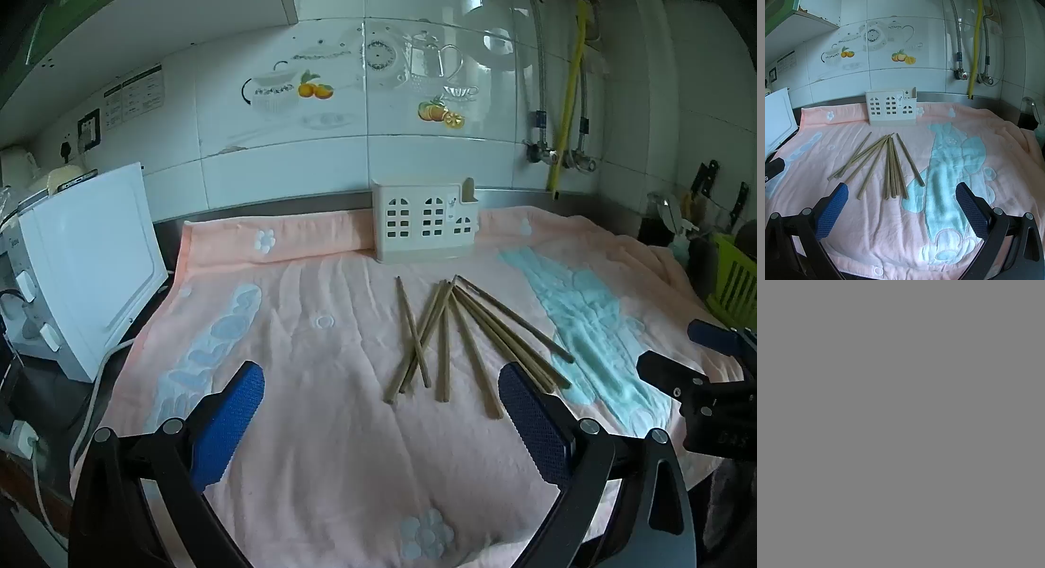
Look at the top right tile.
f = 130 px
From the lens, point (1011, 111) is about 46 centimetres away.
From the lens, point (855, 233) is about 17 centimetres away.
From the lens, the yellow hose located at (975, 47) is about 40 centimetres away.
